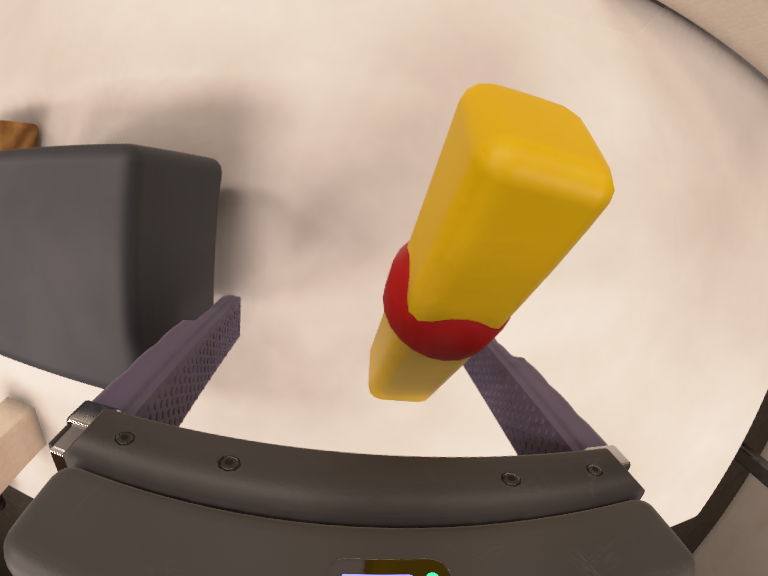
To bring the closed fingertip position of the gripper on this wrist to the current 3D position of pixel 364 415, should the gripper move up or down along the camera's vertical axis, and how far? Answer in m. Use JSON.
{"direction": "down", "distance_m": 0.093}

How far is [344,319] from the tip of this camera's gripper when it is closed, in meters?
0.096

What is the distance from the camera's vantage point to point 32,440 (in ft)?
0.931

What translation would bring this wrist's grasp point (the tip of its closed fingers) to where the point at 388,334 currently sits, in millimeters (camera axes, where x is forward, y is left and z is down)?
(-92, -18, -10)

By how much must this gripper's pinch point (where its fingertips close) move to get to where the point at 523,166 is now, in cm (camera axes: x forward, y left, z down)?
(-15.6, -3.7, -4.2)

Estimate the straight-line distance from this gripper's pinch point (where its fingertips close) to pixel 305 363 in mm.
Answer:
120

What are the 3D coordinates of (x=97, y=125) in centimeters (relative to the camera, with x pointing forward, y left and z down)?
(23.5, 25.0, -14.2)

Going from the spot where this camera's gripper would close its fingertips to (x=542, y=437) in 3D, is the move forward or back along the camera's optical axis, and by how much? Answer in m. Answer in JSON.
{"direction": "back", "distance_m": 0.090}

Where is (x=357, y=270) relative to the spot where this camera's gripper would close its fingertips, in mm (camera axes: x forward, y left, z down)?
(85, 4, -38)

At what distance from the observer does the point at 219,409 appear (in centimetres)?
31.3

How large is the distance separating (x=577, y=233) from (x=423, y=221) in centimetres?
3.5

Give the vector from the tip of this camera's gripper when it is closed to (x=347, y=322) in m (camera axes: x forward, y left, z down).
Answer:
(0.095, 0.013, 0.004)

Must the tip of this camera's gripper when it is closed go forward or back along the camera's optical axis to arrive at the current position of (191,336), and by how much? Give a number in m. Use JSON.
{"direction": "back", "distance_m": 0.071}

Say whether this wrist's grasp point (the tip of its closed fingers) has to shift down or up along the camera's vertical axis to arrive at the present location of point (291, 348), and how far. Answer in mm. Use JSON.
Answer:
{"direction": "down", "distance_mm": 27}

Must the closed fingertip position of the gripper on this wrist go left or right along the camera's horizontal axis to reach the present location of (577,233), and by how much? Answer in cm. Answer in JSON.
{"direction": "right", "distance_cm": 5.1}

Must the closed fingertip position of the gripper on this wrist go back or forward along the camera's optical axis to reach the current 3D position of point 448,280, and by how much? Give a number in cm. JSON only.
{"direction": "back", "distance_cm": 13.2}

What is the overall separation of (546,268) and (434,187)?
2.9 cm

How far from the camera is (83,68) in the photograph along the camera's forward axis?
0.218 metres

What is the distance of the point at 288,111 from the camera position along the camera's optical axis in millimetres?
254

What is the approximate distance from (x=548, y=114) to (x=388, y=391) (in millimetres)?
113
